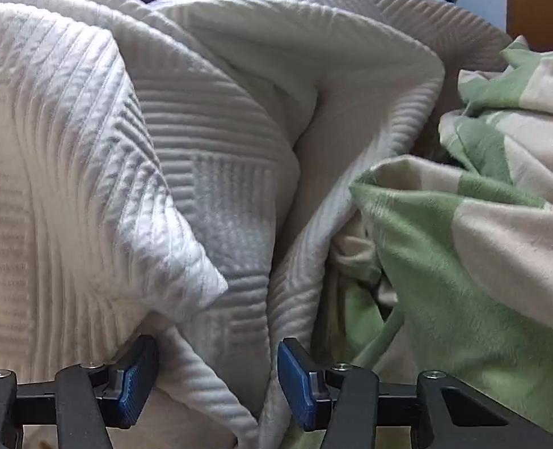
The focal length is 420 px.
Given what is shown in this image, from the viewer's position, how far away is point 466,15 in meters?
0.283

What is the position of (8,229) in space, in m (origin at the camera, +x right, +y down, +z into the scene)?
(-0.083, 0.001, 0.113)

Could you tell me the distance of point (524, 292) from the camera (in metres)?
0.104

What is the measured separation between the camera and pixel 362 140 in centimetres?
23.7

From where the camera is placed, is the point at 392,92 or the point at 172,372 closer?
the point at 172,372

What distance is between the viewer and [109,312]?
10.5 centimetres

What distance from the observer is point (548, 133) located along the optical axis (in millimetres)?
143

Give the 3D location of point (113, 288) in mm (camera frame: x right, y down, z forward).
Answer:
(-43, 17, 105)

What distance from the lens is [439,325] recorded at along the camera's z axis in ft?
0.403

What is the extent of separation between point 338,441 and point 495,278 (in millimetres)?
74

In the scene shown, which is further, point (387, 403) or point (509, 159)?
point (509, 159)

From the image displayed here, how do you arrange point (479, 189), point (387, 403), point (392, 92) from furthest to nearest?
point (392, 92)
point (479, 189)
point (387, 403)

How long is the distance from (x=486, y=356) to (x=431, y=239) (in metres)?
0.040

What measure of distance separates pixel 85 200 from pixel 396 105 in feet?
0.634

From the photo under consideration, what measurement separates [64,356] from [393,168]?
0.129 meters

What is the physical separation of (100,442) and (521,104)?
197 mm

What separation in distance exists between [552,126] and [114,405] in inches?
7.12

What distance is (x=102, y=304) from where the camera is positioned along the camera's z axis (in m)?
0.105

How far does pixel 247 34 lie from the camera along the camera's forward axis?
209 millimetres

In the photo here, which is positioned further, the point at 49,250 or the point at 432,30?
the point at 432,30

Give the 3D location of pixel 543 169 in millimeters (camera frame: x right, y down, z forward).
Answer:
(100, -21, 133)

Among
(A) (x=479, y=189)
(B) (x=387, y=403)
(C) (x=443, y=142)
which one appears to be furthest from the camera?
(C) (x=443, y=142)

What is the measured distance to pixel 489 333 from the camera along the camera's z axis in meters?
0.111
